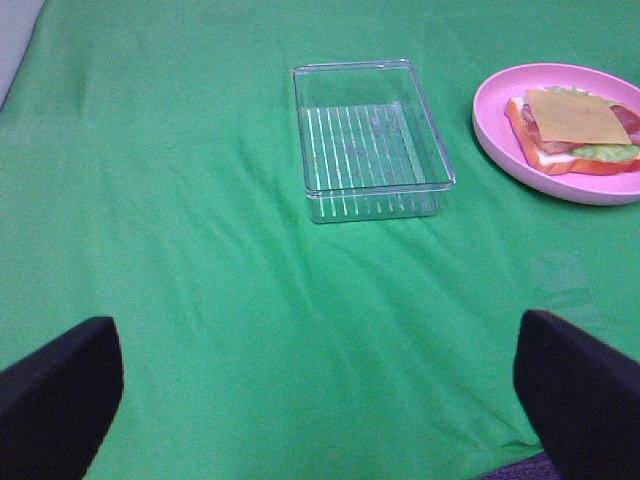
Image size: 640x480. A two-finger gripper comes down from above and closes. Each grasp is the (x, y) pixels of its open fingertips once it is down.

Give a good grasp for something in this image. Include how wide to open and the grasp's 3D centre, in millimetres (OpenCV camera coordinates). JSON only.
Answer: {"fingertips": [[397, 138], [447, 137]], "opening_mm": 51, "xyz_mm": [107, -82, 505]}

